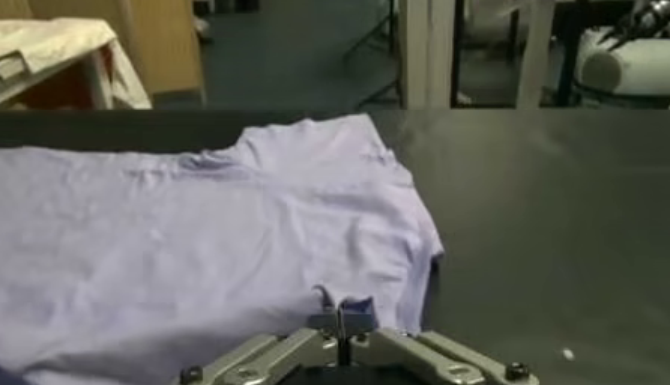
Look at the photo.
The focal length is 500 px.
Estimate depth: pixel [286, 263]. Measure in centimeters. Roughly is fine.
Approx. 37 cm.

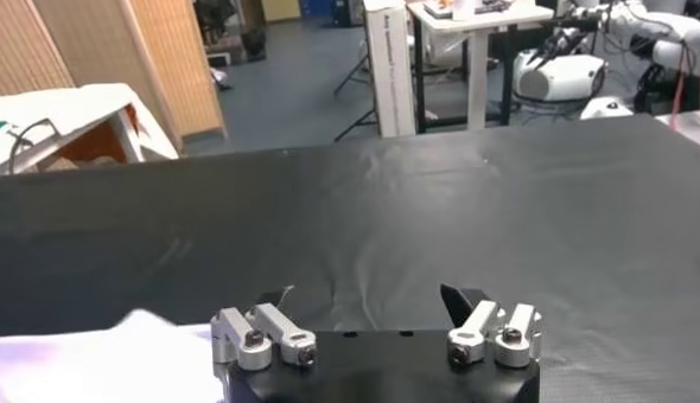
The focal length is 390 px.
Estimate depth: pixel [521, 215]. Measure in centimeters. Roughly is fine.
Approx. 39 cm.

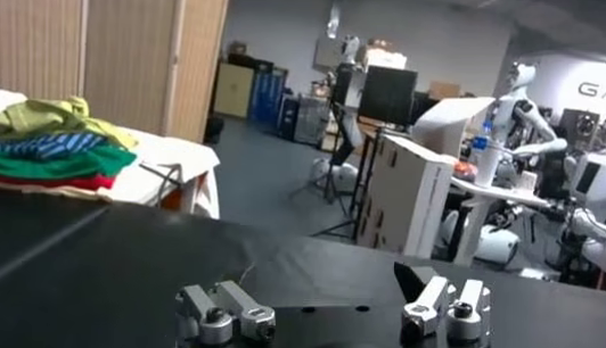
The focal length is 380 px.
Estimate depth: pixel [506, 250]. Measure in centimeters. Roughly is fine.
Approx. 280 cm.

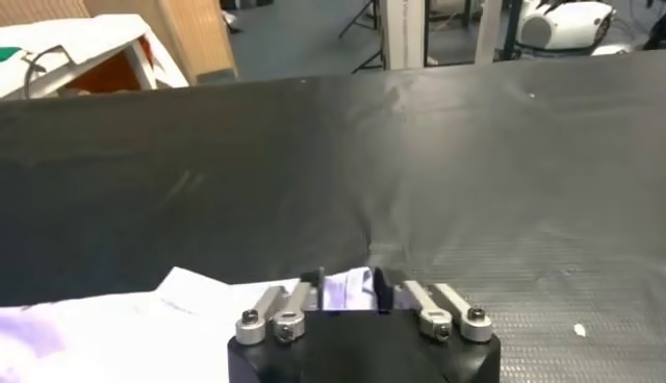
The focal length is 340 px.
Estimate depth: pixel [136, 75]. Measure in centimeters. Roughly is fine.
Approx. 111 cm.

